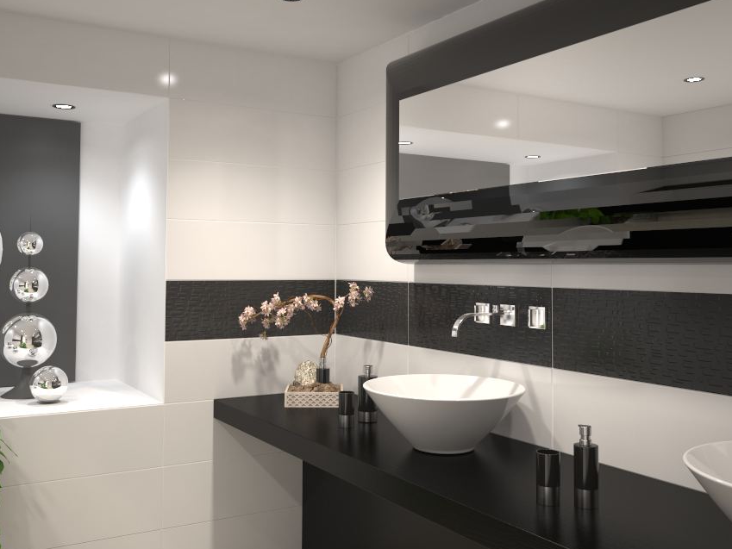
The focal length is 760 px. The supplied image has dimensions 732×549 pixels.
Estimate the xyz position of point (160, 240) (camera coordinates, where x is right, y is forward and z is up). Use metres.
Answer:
(-0.96, 3.54, 0.16)

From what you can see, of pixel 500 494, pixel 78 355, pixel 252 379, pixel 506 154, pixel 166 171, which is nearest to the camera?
pixel 500 494

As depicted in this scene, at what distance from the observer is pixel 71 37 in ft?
10.6

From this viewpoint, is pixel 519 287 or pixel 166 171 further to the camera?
pixel 166 171

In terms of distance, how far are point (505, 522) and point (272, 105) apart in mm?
2457

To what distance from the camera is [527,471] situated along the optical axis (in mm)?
2405

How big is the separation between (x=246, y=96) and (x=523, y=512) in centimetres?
243

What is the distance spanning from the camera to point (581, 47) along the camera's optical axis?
7.27 feet

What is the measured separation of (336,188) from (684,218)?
221cm

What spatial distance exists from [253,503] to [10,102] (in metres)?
2.25

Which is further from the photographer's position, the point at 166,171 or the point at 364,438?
the point at 166,171

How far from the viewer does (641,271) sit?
2.37m

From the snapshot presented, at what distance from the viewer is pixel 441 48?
9.34 ft

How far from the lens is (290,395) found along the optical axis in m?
3.43

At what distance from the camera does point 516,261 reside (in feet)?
8.84

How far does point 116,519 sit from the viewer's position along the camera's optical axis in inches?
133

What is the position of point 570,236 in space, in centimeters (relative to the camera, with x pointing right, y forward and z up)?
(62, 233, 12)

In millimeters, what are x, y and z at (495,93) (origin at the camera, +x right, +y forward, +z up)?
(430, 2529, 603)

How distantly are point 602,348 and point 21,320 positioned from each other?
259 centimetres

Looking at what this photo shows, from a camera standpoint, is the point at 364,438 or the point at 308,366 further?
the point at 308,366

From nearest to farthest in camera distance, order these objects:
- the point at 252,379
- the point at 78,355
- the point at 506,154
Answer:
1. the point at 506,154
2. the point at 252,379
3. the point at 78,355

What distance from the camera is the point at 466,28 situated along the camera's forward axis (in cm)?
306

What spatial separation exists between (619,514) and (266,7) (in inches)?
89.0
